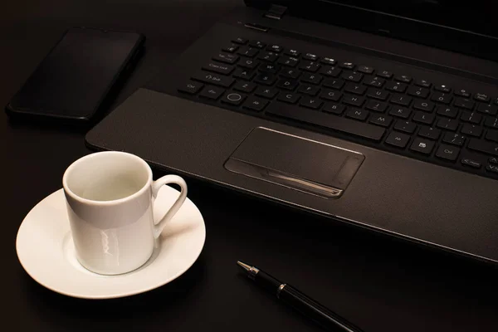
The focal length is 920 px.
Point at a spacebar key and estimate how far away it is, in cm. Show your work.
Position in the image: (326, 120)
Endpoints: (268, 106), (383, 134)
Size in the image = sqrt((383 - 268)^2 + (134 - 106)^2) = 118 px
Physical size: about 8.9 cm
Distance from the camera = focal length * physical size / size in the image = 920 * 8.9 / 118 = 69.4 cm
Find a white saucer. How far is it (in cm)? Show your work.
Position in the image: (80, 282)
Endpoints: (17, 254), (203, 244)
Size in the image = sqrt((203 - 17)^2 + (254 - 244)^2) = 186 px
Physical size: about 11.9 cm
Distance from the camera = focal length * physical size / size in the image = 920 * 11.9 / 186 = 58.9 cm
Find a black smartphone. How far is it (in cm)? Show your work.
Position in the image: (77, 75)
Endpoints: (12, 117), (142, 34)
Size in the image = sqrt((142 - 12)^2 + (117 - 34)^2) = 154 px
Physical size: about 12.7 cm
Distance from the camera = focal length * physical size / size in the image = 920 * 12.7 / 154 = 75.9 cm
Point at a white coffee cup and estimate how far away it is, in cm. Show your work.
Position in the image: (115, 211)
Endpoints: (114, 151), (115, 274)
Size in the image = sqrt((115 - 114)^2 + (274 - 151)^2) = 123 px
Physical size: about 7.7 cm
Distance from the camera = focal length * physical size / size in the image = 920 * 7.7 / 123 = 57.6 cm
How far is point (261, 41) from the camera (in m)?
0.793
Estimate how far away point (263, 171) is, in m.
0.643
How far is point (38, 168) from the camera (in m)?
0.684
